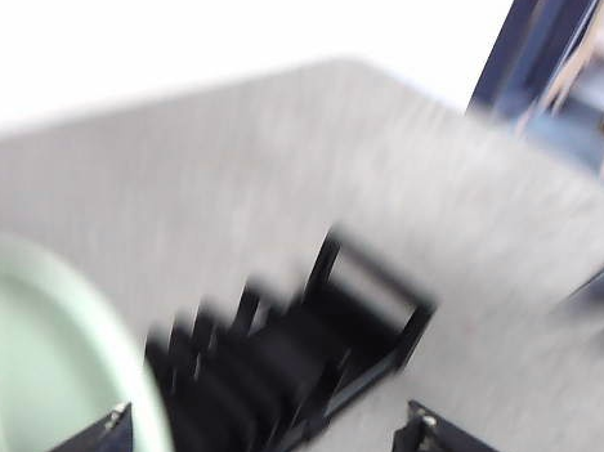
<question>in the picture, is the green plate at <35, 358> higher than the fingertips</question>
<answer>Yes</answer>
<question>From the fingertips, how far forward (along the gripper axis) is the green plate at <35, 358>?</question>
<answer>7.1 inches</answer>
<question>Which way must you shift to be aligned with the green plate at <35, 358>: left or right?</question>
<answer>Left</answer>
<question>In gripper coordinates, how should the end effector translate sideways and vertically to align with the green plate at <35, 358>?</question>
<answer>Left 5.2 inches, down 2.8 inches</answer>
